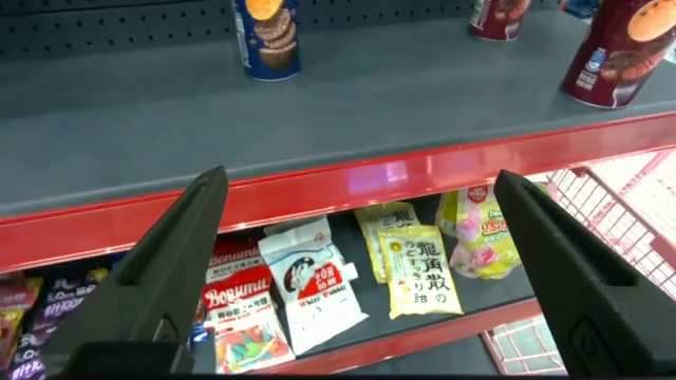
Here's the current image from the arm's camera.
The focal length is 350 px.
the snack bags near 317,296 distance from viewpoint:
61.7 cm
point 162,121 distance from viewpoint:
33.5 cm
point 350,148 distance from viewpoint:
29.3 cm
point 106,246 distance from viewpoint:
26.3 cm
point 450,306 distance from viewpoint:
62.9 cm
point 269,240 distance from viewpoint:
65.8 cm
